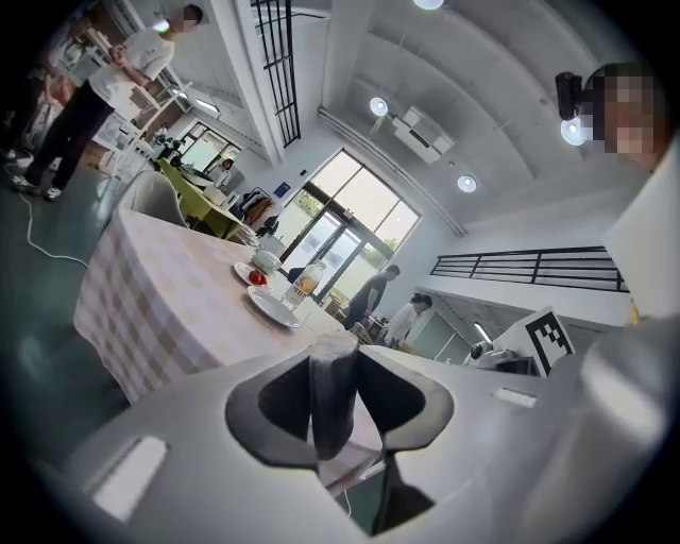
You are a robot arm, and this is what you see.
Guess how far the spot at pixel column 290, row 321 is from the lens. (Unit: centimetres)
About 42.5 centimetres.

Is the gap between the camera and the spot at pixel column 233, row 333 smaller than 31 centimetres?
Yes.

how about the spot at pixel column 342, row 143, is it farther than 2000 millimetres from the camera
Yes.

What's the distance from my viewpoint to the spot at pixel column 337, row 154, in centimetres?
About 432.8 centimetres.

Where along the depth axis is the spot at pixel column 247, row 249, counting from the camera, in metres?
About 0.740 metres.

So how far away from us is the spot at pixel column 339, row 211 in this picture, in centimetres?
About 452.3 centimetres.

